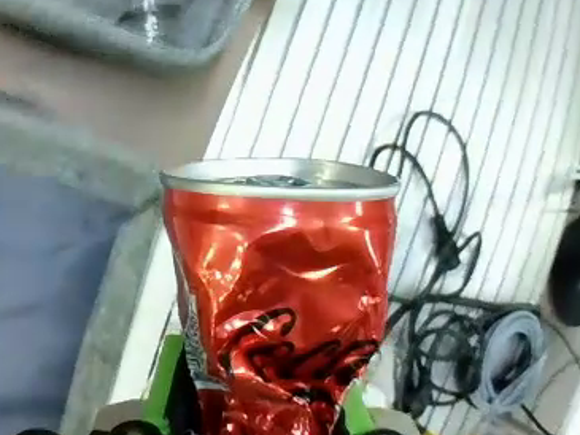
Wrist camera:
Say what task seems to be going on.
Picking up a crushed can
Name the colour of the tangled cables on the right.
Mostly black
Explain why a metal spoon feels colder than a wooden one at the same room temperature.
Metal conducts heat away from your hand faster than wood does.
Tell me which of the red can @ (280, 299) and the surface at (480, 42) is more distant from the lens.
the surface at (480, 42)
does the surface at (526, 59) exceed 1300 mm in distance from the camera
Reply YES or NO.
NO
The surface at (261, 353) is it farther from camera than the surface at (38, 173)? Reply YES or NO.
NO
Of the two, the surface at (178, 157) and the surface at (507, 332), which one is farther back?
the surface at (507, 332)
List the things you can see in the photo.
A crushed drink can held by a gripper, tangled black cables, a coil of pale cable, a striped white surface, and parts of grey containers.
